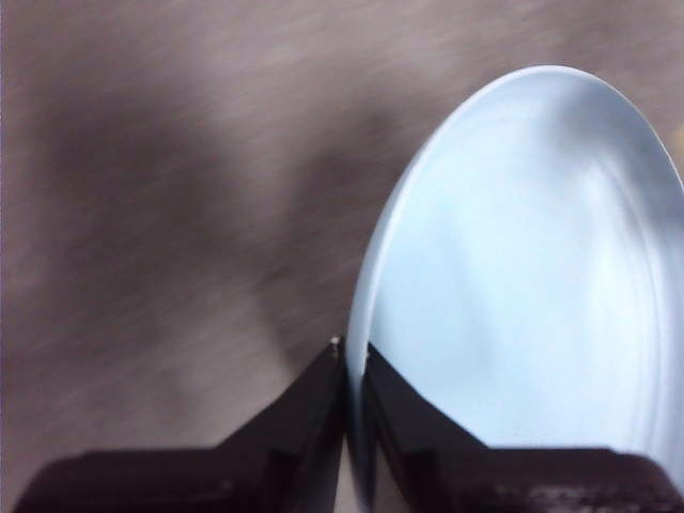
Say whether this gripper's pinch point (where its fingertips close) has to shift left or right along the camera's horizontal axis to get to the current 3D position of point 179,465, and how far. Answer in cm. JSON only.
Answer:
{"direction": "left", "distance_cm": 2.0}

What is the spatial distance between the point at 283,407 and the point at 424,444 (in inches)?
1.12

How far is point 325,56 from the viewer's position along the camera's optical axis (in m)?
0.247

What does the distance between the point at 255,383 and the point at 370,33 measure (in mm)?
187

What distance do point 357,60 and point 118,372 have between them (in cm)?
18.5

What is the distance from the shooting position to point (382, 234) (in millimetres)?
124

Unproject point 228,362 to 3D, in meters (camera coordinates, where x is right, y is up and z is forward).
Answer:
(-0.051, -0.044, 0.201)

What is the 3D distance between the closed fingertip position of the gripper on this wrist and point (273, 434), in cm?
4.3

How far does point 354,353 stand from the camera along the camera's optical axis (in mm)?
115

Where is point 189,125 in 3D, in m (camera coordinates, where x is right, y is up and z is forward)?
(-0.072, 0.059, 0.219)

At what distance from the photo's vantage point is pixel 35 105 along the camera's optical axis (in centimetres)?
20.5

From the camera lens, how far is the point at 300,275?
21.9cm

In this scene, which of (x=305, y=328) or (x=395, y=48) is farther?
(x=395, y=48)

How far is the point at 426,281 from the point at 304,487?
9.4cm

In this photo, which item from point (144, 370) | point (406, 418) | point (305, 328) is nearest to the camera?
point (406, 418)

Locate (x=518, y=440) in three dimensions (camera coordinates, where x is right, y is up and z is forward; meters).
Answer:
(0.061, -0.066, 0.176)

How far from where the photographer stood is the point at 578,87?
0.182 m

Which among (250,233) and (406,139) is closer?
(250,233)

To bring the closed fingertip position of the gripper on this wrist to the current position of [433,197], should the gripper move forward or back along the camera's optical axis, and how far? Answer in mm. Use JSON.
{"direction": "forward", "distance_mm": 39}

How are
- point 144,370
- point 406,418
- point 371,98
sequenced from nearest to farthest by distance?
point 406,418 → point 144,370 → point 371,98

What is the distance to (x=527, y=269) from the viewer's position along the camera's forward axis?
18.9 centimetres

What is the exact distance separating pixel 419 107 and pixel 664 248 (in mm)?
136

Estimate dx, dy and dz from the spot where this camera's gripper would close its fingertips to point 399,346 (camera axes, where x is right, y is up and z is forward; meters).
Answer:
(0.014, 0.002, 0.028)

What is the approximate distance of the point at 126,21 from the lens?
22.4 cm

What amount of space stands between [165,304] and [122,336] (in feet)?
0.065

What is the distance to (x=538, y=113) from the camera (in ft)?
0.602

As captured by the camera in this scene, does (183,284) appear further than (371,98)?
No
